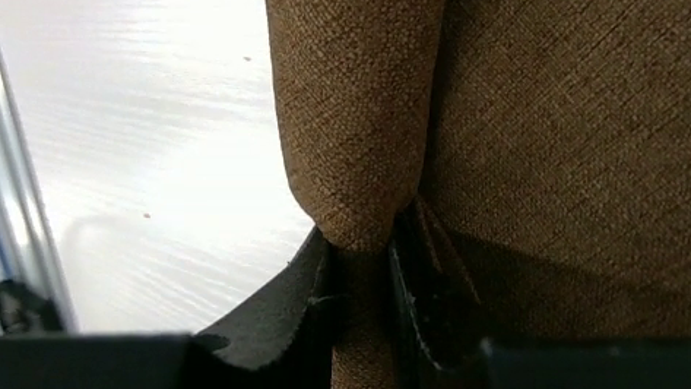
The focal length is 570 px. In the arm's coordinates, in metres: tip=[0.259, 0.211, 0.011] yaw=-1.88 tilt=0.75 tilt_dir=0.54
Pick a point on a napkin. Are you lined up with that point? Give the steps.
Napkin: at (364, 69)
Where the gripper would land, going straight down: (364, 235)
Gap right in the image ~ 0.012 m
Gap up in the image ~ 0.050 m
Image right, in the arm's axes = (cos(yaw), sin(yaw)) = (cos(-1.88), sin(-1.88)) = (-0.304, -0.953)
Image up, in the arm's axes = (-sin(yaw), cos(yaw)) = (0.953, -0.304)
Move = gap right * image right + gap up * image up = 0.012 * (-0.304, -0.953) + 0.050 * (0.953, -0.304) = (0.044, -0.027) m
Goal = tip + move = (0.259, 0.211) + (0.044, -0.027) = (0.303, 0.184) m
Distance to move = sqrt(0.044**2 + (-0.027)**2) = 0.052 m
Lined up (within 0.02 m)? 0.052 >= 0.02, so no
